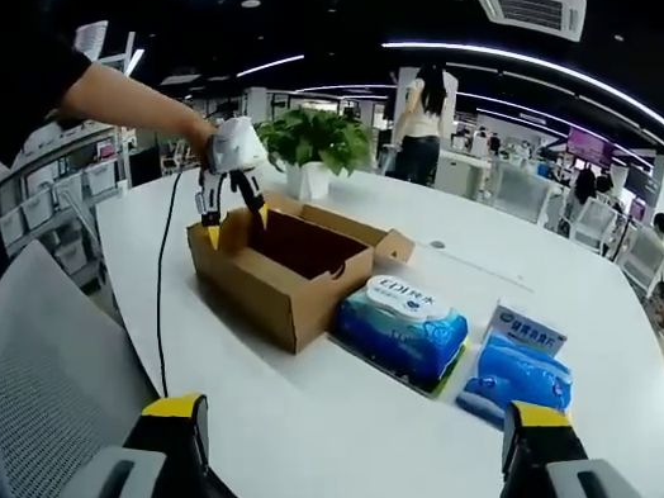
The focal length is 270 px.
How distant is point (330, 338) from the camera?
329mm

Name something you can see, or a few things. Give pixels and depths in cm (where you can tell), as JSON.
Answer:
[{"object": "box", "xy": [288, 268], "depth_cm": 47.6}, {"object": "potted plant", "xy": [308, 146], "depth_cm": 69.4}, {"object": "grey mesh chair", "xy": [28, 382]}]

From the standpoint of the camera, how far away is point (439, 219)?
0.761 m

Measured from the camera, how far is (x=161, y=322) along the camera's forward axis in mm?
336

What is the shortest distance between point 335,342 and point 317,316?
46 mm

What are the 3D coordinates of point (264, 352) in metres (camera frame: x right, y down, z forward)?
(-0.085, 0.125, 0.303)

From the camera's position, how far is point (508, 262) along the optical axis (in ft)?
1.768

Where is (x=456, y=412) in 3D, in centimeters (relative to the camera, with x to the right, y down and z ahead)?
(13.2, 17.4, 22.5)

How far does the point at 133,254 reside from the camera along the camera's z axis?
0.526m

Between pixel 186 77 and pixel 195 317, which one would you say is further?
pixel 186 77

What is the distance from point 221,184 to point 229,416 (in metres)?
0.314

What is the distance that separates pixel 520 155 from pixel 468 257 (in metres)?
6.000

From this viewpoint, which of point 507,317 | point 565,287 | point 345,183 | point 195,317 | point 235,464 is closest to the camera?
point 235,464

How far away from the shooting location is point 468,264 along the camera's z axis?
1.713 ft

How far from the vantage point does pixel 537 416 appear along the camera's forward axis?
64 mm

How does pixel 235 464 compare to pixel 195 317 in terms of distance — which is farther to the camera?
pixel 195 317

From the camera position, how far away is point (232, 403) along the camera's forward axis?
0.774ft

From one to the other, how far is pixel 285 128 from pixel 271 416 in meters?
0.751
